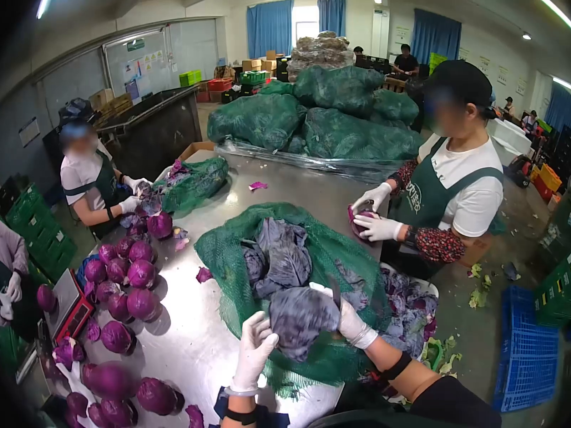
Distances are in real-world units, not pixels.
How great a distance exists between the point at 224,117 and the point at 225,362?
1.27 meters

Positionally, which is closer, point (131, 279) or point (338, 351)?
point (338, 351)

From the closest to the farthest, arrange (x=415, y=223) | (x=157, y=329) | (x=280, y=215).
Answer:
(x=157, y=329) → (x=415, y=223) → (x=280, y=215)

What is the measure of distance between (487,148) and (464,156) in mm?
91

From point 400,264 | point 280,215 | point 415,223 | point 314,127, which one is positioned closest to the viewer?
point 415,223

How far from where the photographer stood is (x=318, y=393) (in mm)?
441

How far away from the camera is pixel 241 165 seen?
1.27 meters

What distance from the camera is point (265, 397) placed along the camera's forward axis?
0.44 m

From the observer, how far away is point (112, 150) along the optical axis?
5.433 feet

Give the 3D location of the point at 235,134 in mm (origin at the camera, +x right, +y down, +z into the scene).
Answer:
(-307, -479, 1243)

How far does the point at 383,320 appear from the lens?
2.151 feet

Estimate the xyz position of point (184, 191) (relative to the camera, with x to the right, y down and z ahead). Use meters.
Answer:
(-0.501, -0.107, 1.003)

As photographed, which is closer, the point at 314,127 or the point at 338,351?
the point at 338,351

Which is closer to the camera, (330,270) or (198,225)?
(330,270)

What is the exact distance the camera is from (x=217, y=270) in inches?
25.52

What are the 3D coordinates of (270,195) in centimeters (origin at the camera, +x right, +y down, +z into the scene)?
(-7.6, -9.3, 110.8)

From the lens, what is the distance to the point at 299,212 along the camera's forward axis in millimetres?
899

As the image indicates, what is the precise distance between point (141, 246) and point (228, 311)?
46.4 centimetres

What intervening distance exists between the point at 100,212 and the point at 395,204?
4.790 feet

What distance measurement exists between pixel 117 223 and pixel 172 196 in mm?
382

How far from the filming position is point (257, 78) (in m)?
4.69

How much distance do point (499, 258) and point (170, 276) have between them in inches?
106.64

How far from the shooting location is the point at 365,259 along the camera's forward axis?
738mm
